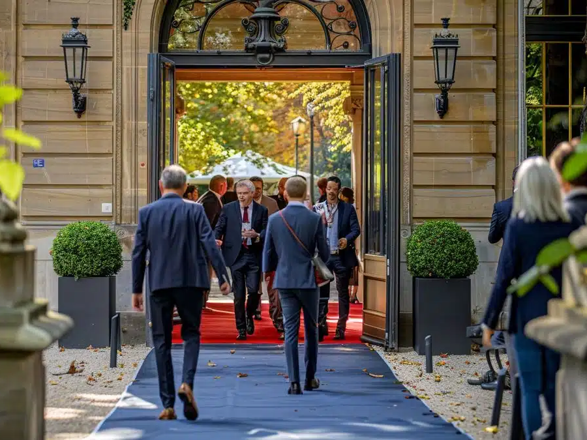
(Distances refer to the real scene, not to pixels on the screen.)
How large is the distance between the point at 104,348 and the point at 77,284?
0.81 meters

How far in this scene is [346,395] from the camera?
378 inches

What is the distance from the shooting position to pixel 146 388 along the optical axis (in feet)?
32.4

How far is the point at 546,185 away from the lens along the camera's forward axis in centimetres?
625

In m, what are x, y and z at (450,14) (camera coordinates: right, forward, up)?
(1.93, 13.47, 2.53)

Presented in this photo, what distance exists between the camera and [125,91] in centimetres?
1345

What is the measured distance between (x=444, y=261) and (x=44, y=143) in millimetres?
5090

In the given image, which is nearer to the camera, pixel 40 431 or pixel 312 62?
pixel 40 431

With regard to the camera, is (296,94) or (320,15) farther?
(296,94)

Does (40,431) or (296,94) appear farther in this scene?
(296,94)

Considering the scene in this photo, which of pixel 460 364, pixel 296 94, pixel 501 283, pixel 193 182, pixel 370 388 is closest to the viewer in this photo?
pixel 501 283

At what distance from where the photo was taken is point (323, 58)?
45.4 ft

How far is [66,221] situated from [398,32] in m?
4.74

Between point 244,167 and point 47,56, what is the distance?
18261 mm

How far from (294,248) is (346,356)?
9.51 feet

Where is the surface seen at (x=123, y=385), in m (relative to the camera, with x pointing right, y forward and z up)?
(-1.57, 10.05, -1.54)

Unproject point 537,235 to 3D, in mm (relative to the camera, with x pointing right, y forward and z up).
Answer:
(1418, 6356, -91)

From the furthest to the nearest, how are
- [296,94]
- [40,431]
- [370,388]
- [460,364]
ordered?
1. [296,94]
2. [460,364]
3. [370,388]
4. [40,431]

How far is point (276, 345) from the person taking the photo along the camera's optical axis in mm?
13108

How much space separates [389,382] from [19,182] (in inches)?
279

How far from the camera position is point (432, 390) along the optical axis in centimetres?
998

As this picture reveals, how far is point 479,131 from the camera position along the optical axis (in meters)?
13.5

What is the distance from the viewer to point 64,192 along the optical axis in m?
13.4
